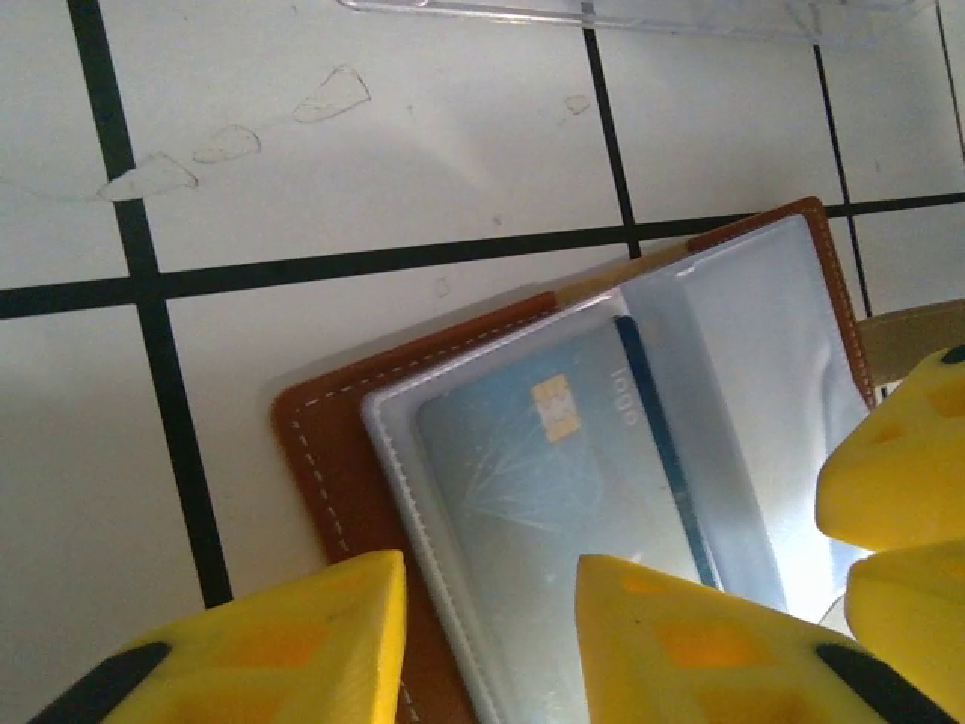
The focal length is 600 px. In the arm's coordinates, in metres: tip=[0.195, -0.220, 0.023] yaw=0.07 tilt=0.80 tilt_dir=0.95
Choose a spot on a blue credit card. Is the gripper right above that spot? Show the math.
Blue credit card: pixel (551, 468)
Spot straight below the gripper: (469, 575)
Offset right in the image ≈ 0.016 m
Offset up in the image ≈ 0.018 m
Image right, in the arm's axes = (cos(yaw), sin(yaw)) = (cos(0.07), sin(0.07)) = (0.998, 0.070)
Image up, in the arm's axes = (-sin(yaw), cos(yaw)) = (-0.070, 0.998)
Move = offset right × image right + offset up × image up = 0.016 × (0.998, 0.070) + 0.018 × (-0.070, 0.998) = (0.015, 0.019) m
New position = tip + move = (0.195, -0.220) + (0.015, 0.019) = (0.210, -0.201) m
Length of the move = √(0.015² + 0.019²) = 0.024 m
Lined up (within 0.02 m)? 0.024 ≥ 0.02, so no
